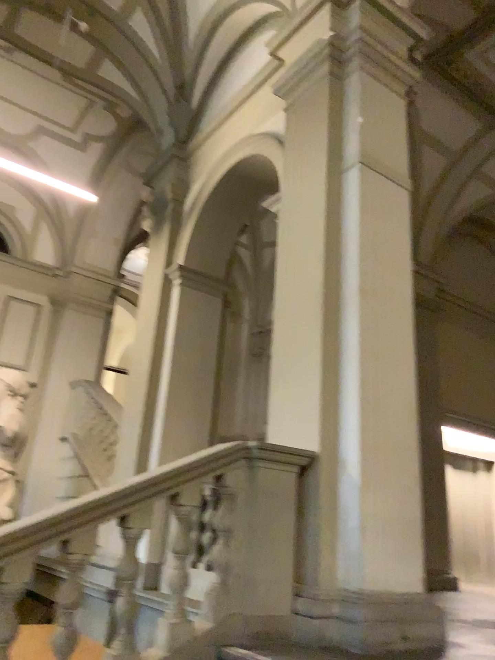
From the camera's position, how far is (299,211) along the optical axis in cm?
419

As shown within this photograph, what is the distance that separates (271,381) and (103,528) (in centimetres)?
161

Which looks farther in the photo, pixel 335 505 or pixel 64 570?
pixel 335 505

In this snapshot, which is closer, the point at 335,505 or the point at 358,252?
the point at 335,505

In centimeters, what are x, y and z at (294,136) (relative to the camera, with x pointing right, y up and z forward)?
(37, 157, 451)

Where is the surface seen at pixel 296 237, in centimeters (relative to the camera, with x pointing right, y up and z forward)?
(36, 68, 412)

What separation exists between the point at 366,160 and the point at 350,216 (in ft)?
1.93

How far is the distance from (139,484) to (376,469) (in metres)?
1.47

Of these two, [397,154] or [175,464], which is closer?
[175,464]

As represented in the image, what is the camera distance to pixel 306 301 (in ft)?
12.5

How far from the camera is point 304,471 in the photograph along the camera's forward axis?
331 cm

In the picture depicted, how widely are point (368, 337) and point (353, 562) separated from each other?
1.38 meters

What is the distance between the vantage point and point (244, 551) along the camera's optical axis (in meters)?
3.02

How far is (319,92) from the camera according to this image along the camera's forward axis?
4414 millimetres

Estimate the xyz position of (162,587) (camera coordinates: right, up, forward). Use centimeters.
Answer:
(-43, -131, 278)

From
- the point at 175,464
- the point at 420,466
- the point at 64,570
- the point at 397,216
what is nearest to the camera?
the point at 64,570

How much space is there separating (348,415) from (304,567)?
91 cm

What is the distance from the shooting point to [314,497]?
3297mm

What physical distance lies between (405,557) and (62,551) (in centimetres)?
200

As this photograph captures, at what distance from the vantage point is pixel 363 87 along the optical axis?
4.34m

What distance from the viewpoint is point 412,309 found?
12.9ft

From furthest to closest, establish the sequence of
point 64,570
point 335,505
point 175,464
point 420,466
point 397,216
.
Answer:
point 397,216, point 420,466, point 335,505, point 175,464, point 64,570

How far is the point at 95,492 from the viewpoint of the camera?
2.63 metres
